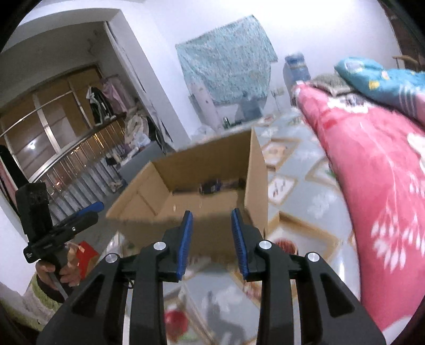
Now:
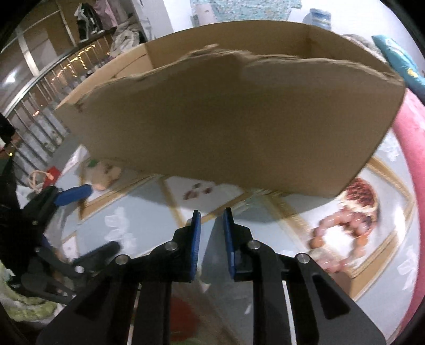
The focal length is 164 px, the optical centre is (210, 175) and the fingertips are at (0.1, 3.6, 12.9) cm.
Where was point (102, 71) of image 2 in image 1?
[129, 189]
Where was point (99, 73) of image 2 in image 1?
[127, 191]
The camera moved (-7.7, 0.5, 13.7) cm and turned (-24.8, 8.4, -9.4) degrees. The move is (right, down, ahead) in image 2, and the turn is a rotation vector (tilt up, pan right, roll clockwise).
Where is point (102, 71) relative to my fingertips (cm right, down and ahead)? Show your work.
Match in image 1: (129, 189)
Lens distortion: too large to triangulate
Depth ≈ 16.5 cm
Right of the camera ≈ -16.0 cm
Down from the camera ≈ -15.4 cm
Offset = (right, down, depth) − fingertips = (-16.0, -15.4, 16.5) − (0.1, 3.6, 12.9) = (-16.1, -19.0, 3.6) cm
Between the fingers? no
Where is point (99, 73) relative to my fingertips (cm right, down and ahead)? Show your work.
Match in image 1: (127, 191)
Lens distortion: too large to triangulate
Depth ≈ 16.2 cm
Right of the camera ≈ -16.2 cm
Down from the camera ≈ -14.8 cm
Offset = (right, down, depth) − fingertips = (-16.2, -14.8, 16.2) − (0.1, 3.6, 12.9) = (-16.3, -18.4, 3.3) cm
Between the fingers? no
